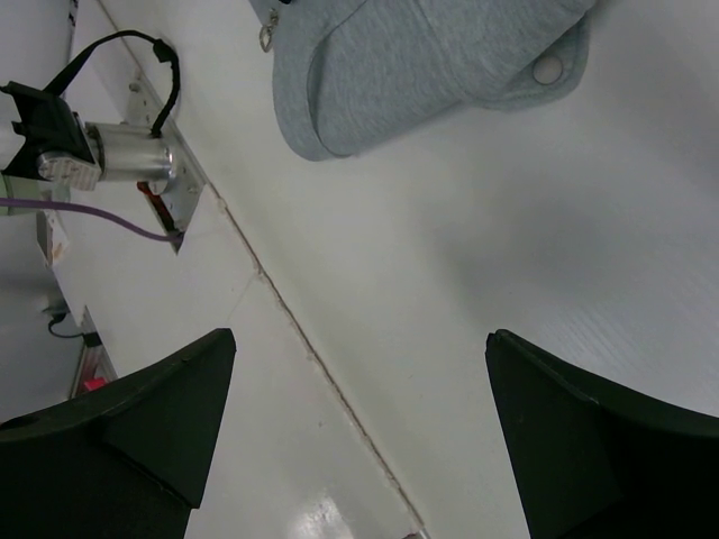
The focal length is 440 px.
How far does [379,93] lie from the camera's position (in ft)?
0.918

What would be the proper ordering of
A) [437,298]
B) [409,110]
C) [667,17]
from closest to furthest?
[667,17] < [409,110] < [437,298]

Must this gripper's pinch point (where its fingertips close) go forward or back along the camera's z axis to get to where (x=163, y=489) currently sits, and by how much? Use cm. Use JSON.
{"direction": "back", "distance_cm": 5.2}

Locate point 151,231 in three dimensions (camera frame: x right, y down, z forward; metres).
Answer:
(-0.298, -0.059, 0.604)

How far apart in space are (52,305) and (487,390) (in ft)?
4.302

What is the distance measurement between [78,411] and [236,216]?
41.3 centimetres

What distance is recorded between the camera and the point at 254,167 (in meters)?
0.438

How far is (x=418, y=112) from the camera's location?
269 millimetres

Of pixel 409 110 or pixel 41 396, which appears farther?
pixel 41 396

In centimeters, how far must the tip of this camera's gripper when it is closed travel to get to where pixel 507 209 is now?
16.8

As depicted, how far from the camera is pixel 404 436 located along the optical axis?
36.5cm

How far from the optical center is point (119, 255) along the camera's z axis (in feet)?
2.295

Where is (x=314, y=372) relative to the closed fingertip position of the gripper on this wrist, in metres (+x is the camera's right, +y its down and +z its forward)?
(-0.049, 0.072, 0.275)

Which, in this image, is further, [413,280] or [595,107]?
[413,280]

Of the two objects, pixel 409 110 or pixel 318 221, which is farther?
pixel 318 221

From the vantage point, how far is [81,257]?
82.9 cm

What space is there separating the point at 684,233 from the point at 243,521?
23.11 inches

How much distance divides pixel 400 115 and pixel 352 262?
0.443ft

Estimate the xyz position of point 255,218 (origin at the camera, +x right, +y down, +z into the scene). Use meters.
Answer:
(-0.115, -0.058, 0.451)

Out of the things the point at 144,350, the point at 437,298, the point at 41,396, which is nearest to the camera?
the point at 437,298

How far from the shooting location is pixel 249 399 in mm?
508

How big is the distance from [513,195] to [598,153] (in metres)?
0.052

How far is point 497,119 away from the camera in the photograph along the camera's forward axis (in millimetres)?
271

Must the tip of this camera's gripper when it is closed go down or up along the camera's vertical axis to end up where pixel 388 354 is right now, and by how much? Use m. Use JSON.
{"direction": "down", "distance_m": 0.043}

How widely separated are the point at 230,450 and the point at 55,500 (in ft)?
1.794

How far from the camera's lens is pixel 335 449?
1.384 ft

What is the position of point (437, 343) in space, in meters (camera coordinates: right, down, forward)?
(0.052, 0.051, 0.329)
